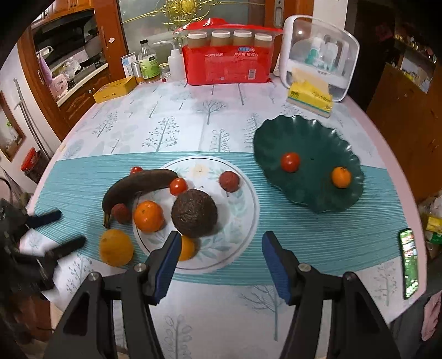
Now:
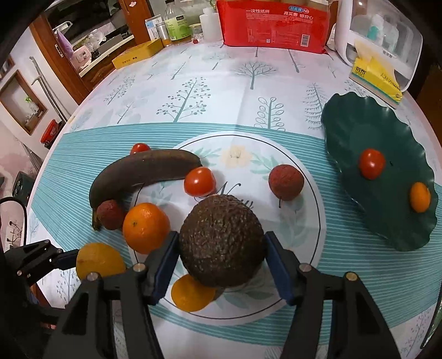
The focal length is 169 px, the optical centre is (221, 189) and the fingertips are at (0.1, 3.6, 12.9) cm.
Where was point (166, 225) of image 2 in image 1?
[161, 212]
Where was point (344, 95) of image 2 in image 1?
[274, 119]
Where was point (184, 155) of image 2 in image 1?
[167, 171]
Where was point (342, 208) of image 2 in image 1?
[270, 192]
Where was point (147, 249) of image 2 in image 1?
[150, 229]
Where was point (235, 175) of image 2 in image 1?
[199, 182]
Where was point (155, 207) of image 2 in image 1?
[153, 202]
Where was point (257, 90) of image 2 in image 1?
[211, 124]
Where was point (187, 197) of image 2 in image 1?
[172, 196]
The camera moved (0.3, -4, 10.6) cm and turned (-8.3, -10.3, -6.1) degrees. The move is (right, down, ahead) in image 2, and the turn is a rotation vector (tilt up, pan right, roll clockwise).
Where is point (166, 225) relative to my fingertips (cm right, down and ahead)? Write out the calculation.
Same point in image 1: (161, 212)
Lens distortion: small
Corrected for the turn = (161, 212) rotated by (8.3, 10.3, 6.1) degrees = (193, 182)
Parallax in y = 182 - 225 = -43 px
Pixels from centre = 182 - 189 = -7 px
Depth = (focal length × move down - pixels from centre × move ahead) / parallax = (169 × (-4) - (-7) × 10.6) / (-43) = (-676 - (-74.2)) / (-43) = -601.8 / (-43) = 14.0 cm
Right of the camera ≈ -4.8 cm
Down from the camera ≈ 3.1 cm
From the fingertips = (right, down, depth) - fingertips = (-4.8, 3.1, 14.0) - (0.1, 3.6, 12.9) = (-4.9, -0.5, 1.1) cm
Between the fingers? maybe
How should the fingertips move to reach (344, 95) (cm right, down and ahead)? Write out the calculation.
Same point in image 1: (274, 119)
Lens distortion: too large to triangulate
Depth by eye ≈ 17.2 cm
Right of the camera ≈ 18.3 cm
Down from the camera ≈ -14.0 cm
From the fingertips = (right, down, depth) - fingertips = (18.3, -14.0, 17.2) - (0.1, 3.6, 12.9) = (18.2, -17.6, 4.3) cm
Between the fingers? no
